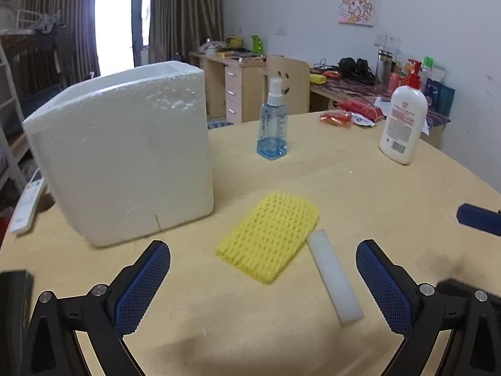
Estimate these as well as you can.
If the white lotion bottle seen at (404,124) and the white foam bar were each packed in a box cut exactly to size, which box would the white foam bar go into, the smaller box or the bigger box?
Answer:
The smaller box
Trimming one side off the image so that the white foam bar stays in, which side goes, the left or right?
Answer:
Left
To bring the white foam bar to the middle of the view, should the image content be dragged left or right?
Answer:
Left
If claim one is that the white lotion bottle seen at (404,124) is narrower than the white foam bar and claim two is that the white lotion bottle seen at (404,124) is wider than the white foam bar, which is accurate, claim one or claim two?
Answer:
Claim two
Working up from the photo's lower edge, would the white foam bar be met sooner than the blue spray bottle seen at (272,126)?
Answer:
Yes
Shove the white lotion bottle seen at (404,124) toward the blue spray bottle seen at (272,126): does it go right or left in this picture?
Answer:
Left
